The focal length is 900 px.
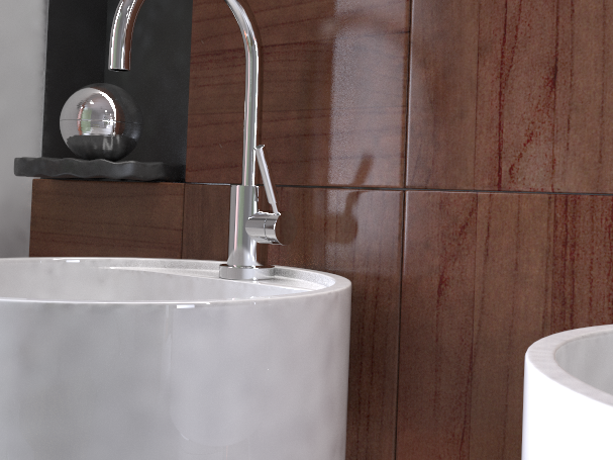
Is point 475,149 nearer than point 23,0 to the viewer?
Yes

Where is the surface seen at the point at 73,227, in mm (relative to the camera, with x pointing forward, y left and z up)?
(1213, 309, 4)

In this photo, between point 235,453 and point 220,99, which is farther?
point 220,99

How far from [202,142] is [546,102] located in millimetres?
436

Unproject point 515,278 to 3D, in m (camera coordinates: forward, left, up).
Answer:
(0.79, -0.19, -0.04)

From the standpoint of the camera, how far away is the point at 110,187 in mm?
1161

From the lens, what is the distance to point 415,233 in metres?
0.86

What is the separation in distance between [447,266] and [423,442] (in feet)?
0.55

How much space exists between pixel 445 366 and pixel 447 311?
5cm

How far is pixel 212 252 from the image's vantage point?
3.41ft

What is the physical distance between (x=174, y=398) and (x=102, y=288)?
1.30 feet

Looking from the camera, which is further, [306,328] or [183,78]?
[183,78]

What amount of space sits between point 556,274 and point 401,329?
0.57 feet

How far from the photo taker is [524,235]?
0.78 meters

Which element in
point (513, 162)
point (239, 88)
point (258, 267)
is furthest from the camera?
point (239, 88)

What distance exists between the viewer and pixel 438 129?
0.84 m

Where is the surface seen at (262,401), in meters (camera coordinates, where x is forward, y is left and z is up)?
(0.66, 0.03, -0.12)

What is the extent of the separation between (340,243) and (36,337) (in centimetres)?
38

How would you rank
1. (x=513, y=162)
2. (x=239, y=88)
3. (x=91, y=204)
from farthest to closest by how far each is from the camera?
1. (x=91, y=204)
2. (x=239, y=88)
3. (x=513, y=162)

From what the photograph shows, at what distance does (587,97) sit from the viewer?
742mm

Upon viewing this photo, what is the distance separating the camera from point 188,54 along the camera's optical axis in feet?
4.06

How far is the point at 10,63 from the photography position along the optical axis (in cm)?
124

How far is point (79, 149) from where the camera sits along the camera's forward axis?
1.13 metres
